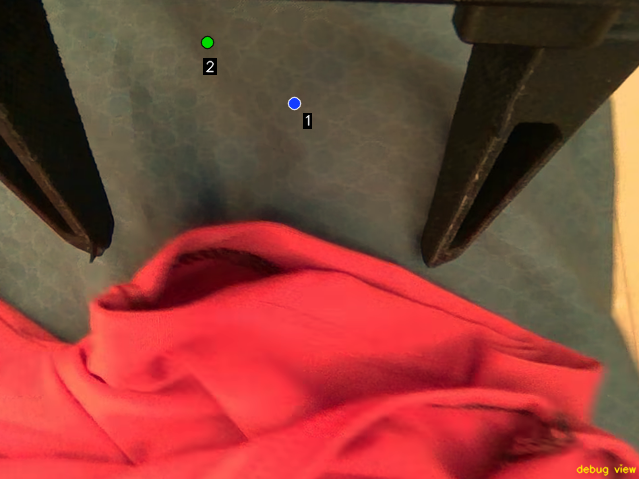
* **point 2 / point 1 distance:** 3.3cm
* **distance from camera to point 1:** 12.2cm
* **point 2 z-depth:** 12.6cm
